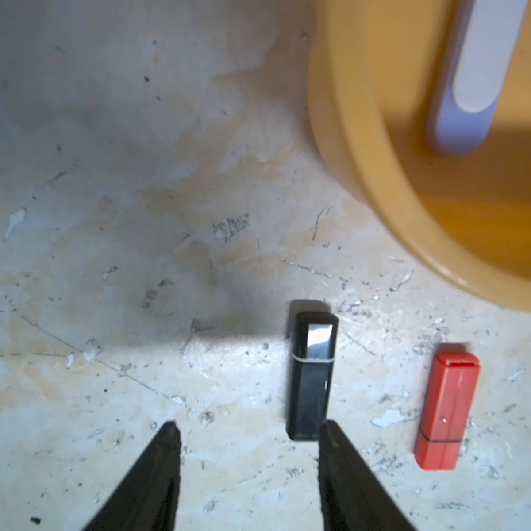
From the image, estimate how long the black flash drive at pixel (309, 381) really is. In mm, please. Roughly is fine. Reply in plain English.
It comes to about 57 mm.
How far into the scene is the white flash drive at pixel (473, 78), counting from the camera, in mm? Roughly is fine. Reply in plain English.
Depth: 97 mm.
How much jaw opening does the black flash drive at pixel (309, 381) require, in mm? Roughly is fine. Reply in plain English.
18 mm, roughly.
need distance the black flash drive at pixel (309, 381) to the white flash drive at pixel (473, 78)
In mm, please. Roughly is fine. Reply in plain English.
roughly 118 mm
